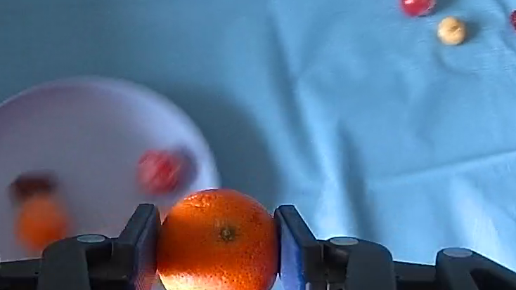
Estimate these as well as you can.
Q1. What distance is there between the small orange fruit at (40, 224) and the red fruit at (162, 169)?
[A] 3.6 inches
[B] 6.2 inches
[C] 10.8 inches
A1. A

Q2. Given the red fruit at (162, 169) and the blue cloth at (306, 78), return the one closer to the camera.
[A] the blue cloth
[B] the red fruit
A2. B

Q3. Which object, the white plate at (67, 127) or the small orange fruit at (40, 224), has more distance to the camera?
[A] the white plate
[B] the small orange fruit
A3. A

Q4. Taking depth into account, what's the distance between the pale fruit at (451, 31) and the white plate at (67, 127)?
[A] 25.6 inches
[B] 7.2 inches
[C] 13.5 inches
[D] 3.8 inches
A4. C

